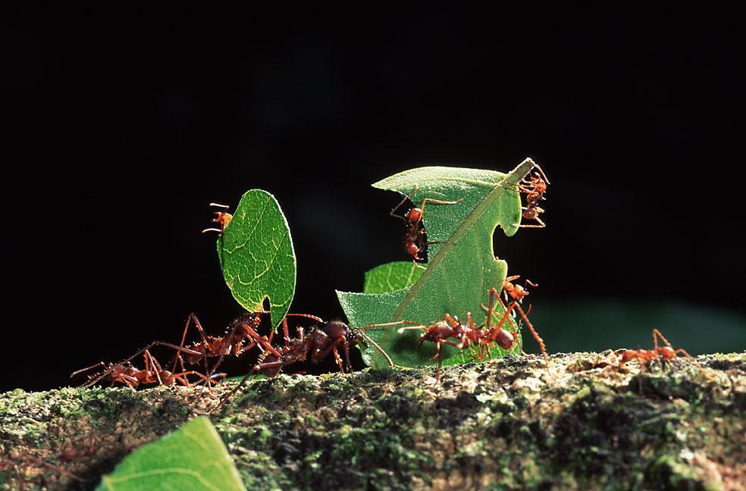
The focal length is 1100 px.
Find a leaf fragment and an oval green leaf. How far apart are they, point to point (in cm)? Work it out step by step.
Leaf fragment: at (446, 258), depth ≈ 9.8 cm
Oval green leaf: at (258, 254), depth ≈ 9.2 cm
Difference in the image plane ≈ 1.6 cm
Depth difference = 9.8 − 9.2 = 0.6 cm
Total distance = √(difference in the image plane² + depth difference²) = √(1.6² + 0.6²) = 1.7 cm
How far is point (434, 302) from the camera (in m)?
0.099
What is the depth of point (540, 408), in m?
0.077
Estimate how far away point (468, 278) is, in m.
0.098
